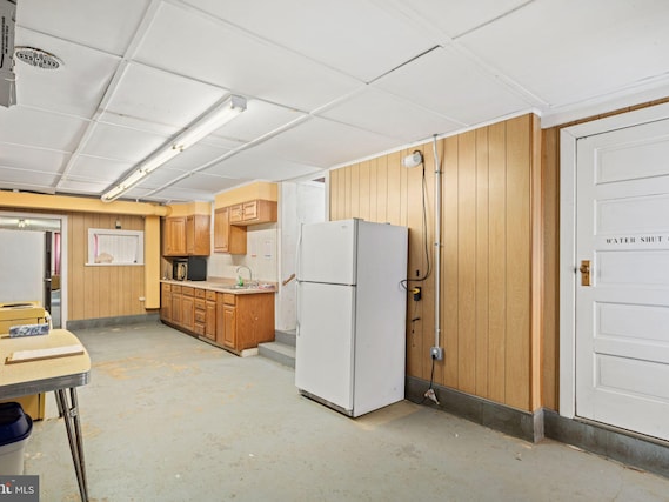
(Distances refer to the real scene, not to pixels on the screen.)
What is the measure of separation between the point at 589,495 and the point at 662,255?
154 centimetres

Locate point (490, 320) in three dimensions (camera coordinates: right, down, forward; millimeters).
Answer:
(1260, 559, 3100)

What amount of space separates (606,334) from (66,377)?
331 centimetres

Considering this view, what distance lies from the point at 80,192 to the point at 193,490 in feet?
19.6

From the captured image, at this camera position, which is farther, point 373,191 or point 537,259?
point 373,191

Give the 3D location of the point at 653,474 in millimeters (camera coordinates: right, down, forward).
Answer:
(2005, 1406, 2422)

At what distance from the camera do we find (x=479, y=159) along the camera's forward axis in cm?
319

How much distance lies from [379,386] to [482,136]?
230 cm

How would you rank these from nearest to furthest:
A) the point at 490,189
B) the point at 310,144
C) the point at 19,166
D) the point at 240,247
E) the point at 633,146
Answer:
the point at 633,146
the point at 490,189
the point at 310,144
the point at 19,166
the point at 240,247

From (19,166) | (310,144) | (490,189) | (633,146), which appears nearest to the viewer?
(633,146)

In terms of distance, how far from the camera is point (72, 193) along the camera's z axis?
6683 mm

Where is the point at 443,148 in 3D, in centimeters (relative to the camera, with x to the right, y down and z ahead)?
(98, -92, 345)

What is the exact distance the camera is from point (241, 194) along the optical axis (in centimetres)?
591

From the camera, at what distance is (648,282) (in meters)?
2.53

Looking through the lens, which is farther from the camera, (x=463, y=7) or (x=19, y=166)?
(x=19, y=166)

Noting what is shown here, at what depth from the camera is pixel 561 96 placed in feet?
8.75

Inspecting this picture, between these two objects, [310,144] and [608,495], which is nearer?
[608,495]

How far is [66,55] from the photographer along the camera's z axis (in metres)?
2.11

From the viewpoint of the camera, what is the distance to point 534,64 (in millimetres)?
2221

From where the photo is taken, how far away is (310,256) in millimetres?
3660

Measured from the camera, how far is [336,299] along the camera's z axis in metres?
3.38

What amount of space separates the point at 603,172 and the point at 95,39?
3248 mm

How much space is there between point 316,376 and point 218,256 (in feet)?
14.3
